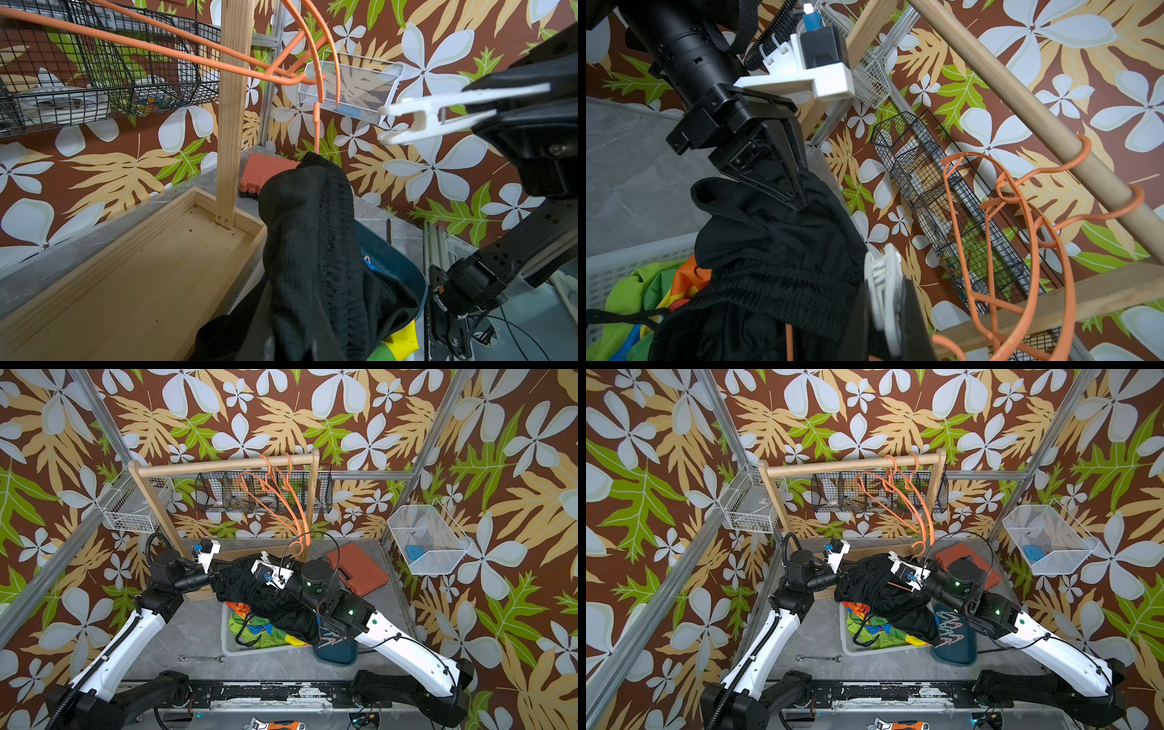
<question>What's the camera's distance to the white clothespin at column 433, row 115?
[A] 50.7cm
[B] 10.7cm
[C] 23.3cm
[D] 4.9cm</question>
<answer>B</answer>
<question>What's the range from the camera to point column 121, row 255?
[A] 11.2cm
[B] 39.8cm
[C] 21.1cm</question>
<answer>B</answer>
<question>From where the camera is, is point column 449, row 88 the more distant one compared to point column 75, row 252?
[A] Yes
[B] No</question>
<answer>A</answer>
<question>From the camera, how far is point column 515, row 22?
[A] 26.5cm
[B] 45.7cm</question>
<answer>B</answer>
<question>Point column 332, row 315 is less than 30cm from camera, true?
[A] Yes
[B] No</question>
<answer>A</answer>
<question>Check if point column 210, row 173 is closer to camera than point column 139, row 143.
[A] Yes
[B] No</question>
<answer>B</answer>
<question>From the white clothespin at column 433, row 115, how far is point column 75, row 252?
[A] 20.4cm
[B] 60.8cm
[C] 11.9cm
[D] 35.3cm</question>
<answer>B</answer>
